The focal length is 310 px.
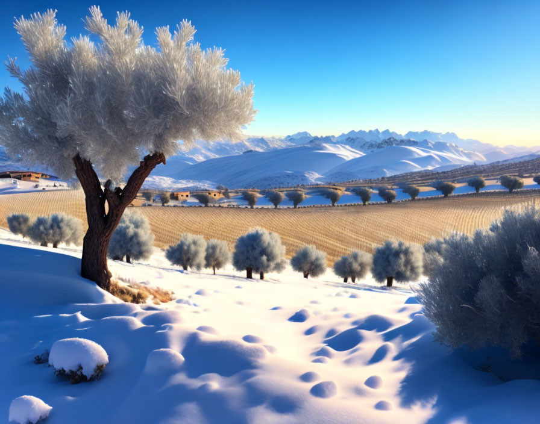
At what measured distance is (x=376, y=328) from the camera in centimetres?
575

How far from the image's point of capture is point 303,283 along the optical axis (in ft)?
59.0

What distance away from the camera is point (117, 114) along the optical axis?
23.3 ft

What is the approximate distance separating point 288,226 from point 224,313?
4288 cm

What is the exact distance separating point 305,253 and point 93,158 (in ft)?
60.6

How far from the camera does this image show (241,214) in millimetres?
59969

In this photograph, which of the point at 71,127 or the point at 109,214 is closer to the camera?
the point at 71,127

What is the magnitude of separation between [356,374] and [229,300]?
5.09 meters

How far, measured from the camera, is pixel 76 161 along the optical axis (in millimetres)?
7746

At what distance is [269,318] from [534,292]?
477 cm

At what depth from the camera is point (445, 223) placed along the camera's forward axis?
1937 inches

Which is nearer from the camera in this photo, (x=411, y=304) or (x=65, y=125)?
(x=65, y=125)

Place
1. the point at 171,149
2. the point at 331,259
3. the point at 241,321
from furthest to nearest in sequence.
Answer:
the point at 331,259
the point at 171,149
the point at 241,321

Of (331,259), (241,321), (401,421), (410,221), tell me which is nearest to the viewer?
(401,421)

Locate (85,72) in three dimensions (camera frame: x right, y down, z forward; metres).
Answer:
(-4.12, -3.12, 7.01)

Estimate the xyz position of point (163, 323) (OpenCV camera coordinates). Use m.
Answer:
(-1.77, 1.85, 5.20)

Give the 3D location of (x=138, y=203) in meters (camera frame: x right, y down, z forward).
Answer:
(-33.39, -2.23, 79.81)

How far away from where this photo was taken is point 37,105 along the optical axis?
700cm

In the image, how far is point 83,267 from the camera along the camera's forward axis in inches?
311

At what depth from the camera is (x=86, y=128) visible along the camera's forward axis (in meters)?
6.70

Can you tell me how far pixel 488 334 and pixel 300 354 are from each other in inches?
101

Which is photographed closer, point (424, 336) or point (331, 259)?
point (424, 336)

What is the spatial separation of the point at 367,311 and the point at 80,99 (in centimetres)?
766
